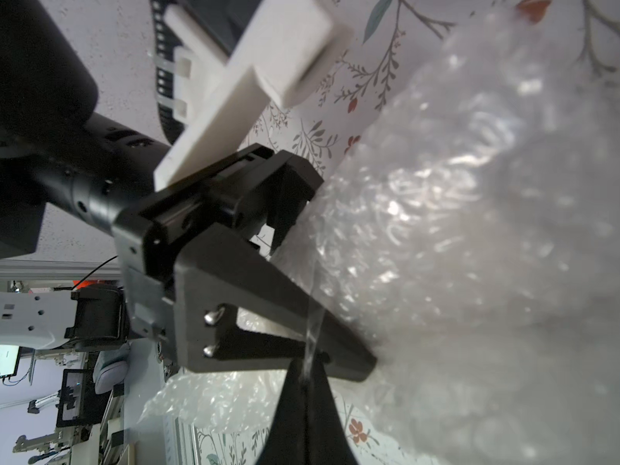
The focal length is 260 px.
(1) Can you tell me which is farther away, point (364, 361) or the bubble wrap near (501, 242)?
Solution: point (364, 361)
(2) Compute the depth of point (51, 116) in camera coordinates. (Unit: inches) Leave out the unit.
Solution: 3.6
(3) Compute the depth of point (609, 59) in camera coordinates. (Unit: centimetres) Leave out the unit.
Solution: 9.9
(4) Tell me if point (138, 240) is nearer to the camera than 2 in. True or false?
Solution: false
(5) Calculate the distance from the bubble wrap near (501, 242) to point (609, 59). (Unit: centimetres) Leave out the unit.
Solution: 10.8
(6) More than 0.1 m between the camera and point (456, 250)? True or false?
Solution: false
